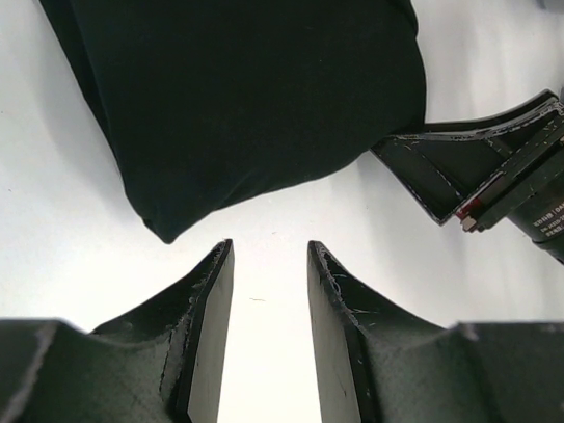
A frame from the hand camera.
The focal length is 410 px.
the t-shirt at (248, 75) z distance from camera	22.3 centimetres
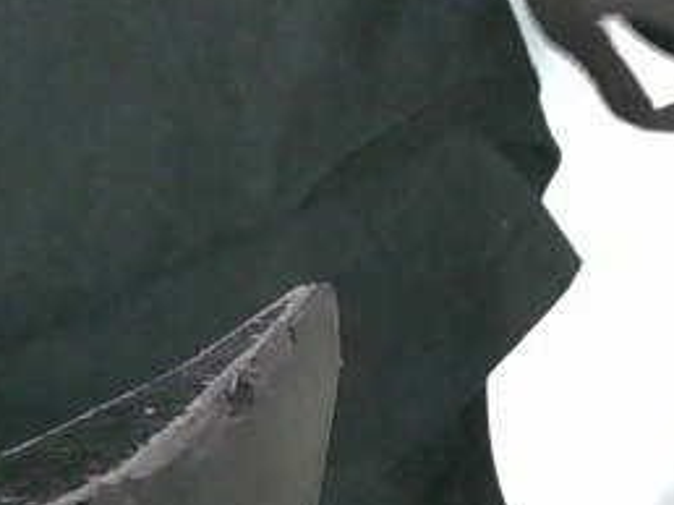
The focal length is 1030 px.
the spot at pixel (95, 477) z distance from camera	8.8 centimetres
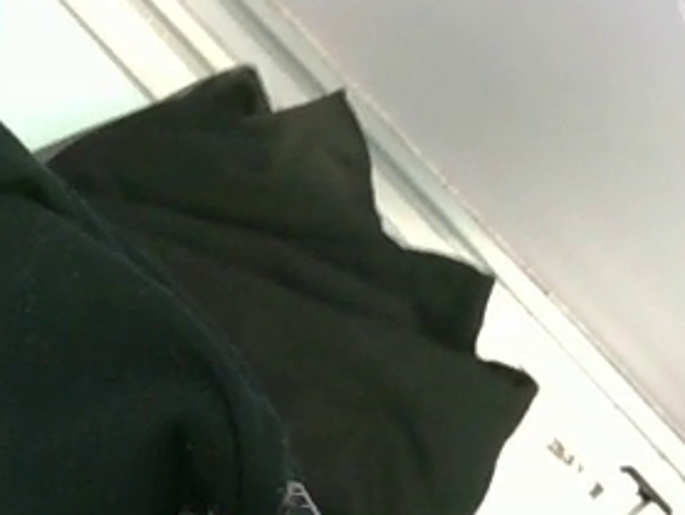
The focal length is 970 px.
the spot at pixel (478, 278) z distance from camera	32.1 centimetres
